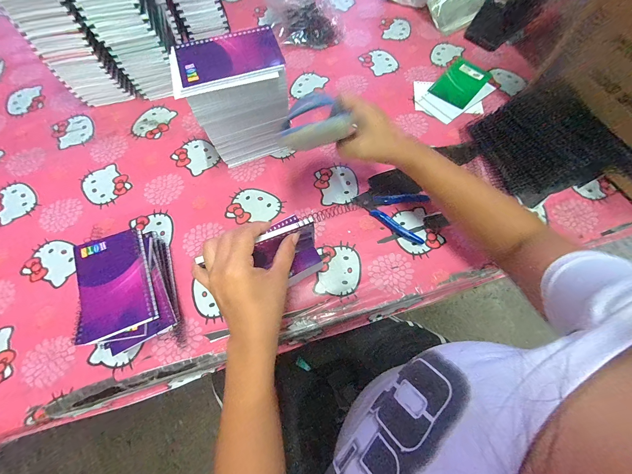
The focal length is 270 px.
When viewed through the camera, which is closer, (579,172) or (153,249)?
(153,249)

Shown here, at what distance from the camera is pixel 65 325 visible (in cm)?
38.6

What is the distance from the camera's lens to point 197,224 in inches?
17.59

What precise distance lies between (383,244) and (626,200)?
1.330ft

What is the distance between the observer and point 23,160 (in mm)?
508

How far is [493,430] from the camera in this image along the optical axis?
0.161m

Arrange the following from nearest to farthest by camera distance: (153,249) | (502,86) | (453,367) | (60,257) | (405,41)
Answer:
(453,367), (153,249), (60,257), (502,86), (405,41)

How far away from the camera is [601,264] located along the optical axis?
234mm

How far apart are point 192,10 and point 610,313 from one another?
2.697 ft

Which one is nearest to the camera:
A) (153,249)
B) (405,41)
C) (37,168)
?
(153,249)

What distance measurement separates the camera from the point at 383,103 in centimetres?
54.8

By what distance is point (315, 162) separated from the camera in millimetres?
494

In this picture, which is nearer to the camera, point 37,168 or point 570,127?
point 570,127

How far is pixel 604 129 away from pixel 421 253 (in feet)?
1.110

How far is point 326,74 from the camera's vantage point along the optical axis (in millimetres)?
583

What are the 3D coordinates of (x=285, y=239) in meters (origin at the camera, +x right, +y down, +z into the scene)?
(-0.034, 0.003, 0.295)

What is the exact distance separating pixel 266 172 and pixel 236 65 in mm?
175

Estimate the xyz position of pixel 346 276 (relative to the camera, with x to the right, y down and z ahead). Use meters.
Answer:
(0.046, 0.059, 0.407)

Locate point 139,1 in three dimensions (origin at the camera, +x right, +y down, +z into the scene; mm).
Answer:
(-279, -373, 431)

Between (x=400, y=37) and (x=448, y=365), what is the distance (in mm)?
704

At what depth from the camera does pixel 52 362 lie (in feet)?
1.201

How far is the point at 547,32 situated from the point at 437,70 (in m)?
0.315

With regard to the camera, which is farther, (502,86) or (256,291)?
(502,86)
